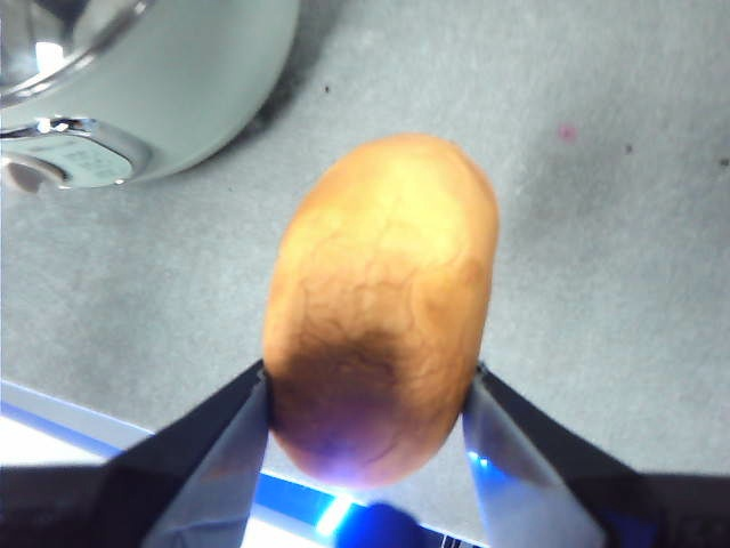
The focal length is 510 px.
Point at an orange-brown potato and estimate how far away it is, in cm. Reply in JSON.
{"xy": [379, 299], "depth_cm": 10.5}
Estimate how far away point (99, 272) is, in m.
0.379
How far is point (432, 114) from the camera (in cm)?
34.4
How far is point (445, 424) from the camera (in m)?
0.116
